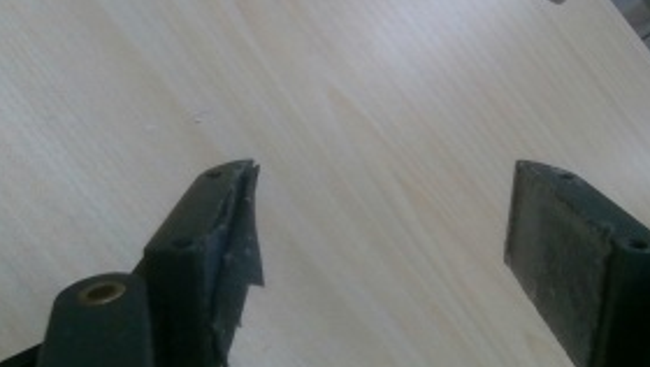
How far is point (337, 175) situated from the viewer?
21.5 centimetres

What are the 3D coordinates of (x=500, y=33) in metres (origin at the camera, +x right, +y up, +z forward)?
(0.115, 0.098, 0.324)

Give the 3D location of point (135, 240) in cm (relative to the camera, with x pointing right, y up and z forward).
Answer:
(-6.0, -1.8, 16.4)

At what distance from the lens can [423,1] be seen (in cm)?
29.2

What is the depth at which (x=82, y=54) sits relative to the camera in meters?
0.175

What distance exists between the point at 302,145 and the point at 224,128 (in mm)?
34

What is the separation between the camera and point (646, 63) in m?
0.433

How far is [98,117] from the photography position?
0.561 feet

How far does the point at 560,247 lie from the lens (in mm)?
85

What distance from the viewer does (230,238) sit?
0.084 meters

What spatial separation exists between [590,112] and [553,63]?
0.044 metres

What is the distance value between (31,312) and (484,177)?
208mm

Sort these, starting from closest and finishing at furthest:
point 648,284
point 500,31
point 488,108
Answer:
1. point 648,284
2. point 488,108
3. point 500,31

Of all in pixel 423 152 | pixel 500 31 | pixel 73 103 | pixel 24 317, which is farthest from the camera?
pixel 500 31

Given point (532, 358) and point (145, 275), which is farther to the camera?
point (532, 358)

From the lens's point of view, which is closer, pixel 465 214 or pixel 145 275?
pixel 145 275

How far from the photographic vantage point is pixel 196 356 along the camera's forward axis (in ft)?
0.239

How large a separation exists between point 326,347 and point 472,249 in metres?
0.093

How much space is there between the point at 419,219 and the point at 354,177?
0.037 meters

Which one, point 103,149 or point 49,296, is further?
point 103,149

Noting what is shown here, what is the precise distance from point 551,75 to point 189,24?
0.251 meters

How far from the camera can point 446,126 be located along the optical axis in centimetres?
26.3

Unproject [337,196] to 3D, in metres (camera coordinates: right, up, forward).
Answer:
(0.006, -0.005, 0.211)
